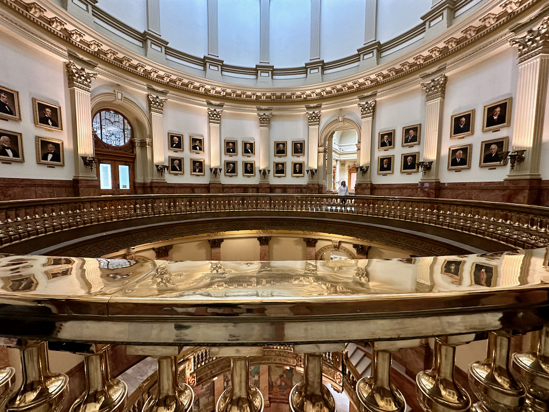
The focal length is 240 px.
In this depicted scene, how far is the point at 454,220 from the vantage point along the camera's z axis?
6289mm

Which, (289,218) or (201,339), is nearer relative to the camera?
(201,339)

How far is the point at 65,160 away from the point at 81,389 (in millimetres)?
11487

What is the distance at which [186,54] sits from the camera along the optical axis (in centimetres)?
1406

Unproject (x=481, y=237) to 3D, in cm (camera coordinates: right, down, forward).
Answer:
(443, 67, 519)

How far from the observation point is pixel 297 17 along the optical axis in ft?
50.5

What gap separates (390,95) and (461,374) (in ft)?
43.1

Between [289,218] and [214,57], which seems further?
[214,57]

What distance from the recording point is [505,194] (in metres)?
8.16

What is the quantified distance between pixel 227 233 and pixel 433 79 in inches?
449

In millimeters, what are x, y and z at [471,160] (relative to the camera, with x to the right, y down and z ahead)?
(7721, -1775, 9484)

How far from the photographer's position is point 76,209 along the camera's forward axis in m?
6.25

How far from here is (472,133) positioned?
376 inches

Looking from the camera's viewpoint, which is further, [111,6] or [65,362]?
[111,6]

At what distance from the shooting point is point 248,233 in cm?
1133

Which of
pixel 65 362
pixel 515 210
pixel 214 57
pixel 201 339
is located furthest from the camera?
pixel 214 57

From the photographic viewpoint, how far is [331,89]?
45.9ft

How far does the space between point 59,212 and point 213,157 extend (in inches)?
378

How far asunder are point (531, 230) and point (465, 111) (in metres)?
7.47

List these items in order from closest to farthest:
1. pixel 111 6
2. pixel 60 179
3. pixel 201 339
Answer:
pixel 201 339 < pixel 60 179 < pixel 111 6

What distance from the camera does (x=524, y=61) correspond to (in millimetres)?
7785

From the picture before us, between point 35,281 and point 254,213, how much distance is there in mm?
9429

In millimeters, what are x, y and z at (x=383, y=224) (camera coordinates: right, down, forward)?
(3718, 634, 8289)
